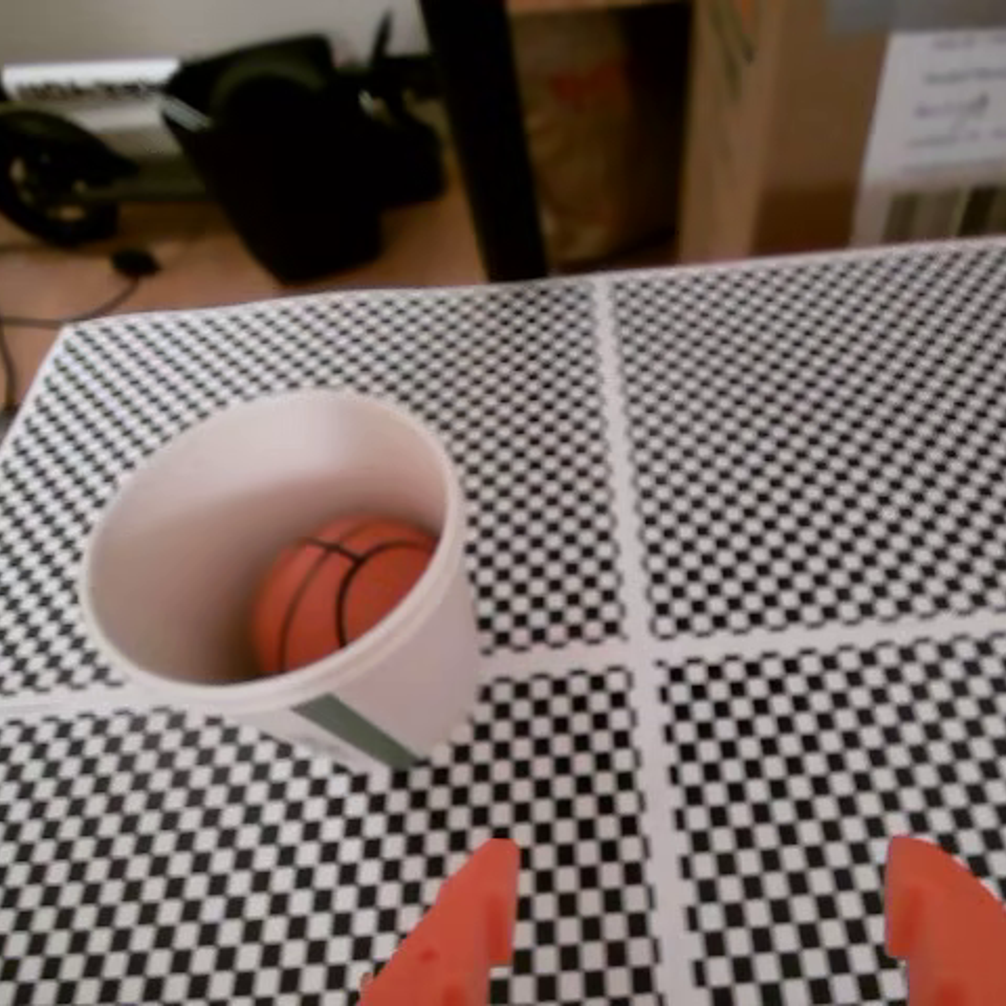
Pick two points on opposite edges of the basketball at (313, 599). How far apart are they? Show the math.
Actual size ≈ 6.2 cm
Opposite edges: (247, 639), (427, 531)
Size in pixels = sqrt((427 - 247)^2 + (639 - 531)^2) = 210 px
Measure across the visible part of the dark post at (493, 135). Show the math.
Actual size ≈ 3.1 cm
Opposite edges: (455, 145), (522, 129)
Size in pixels = sqrt((522 - 455)^2 + (145 - 129)^2) = 69 px
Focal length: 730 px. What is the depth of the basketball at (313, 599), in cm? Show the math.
Distance from the camera = focal length * actual size / size in pixels = 730 * 6.2 / 210 = 21.6 cm
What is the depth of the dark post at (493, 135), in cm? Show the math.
Distance from the camera = focal length * actual size / size in pixels = 730 * 3.1 / 69 = 32.8 cm
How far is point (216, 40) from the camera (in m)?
1.119
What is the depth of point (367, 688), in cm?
17.0
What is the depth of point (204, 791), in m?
0.242
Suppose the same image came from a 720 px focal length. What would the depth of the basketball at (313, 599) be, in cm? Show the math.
Distance from the camera = focal length * actual size / size in pixels = 720 * 6.2 / 210 = 21.3 cm
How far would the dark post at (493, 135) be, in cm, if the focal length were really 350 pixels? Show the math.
Distance from the camera = focal length * actual size / size in pixels = 350 * 3.1 / 69 = 15.7 cm
